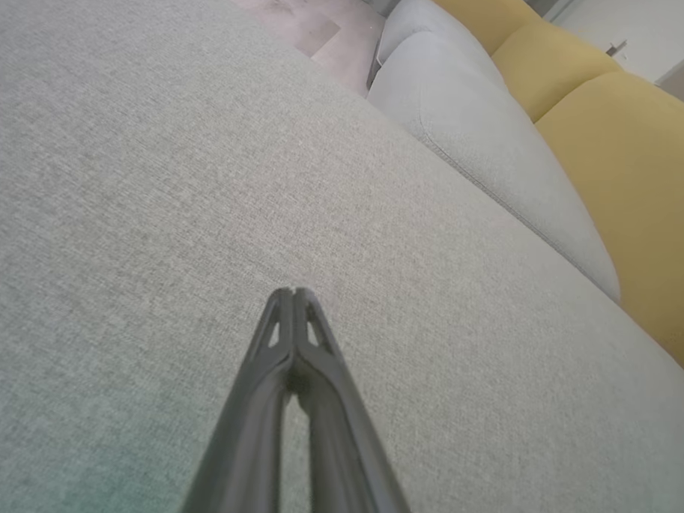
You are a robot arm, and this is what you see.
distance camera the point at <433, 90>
77.6 cm
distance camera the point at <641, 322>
76.6 cm
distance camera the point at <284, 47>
34.6 cm
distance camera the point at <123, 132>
15.7 cm
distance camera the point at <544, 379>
24.6 cm
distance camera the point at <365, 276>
19.8 cm
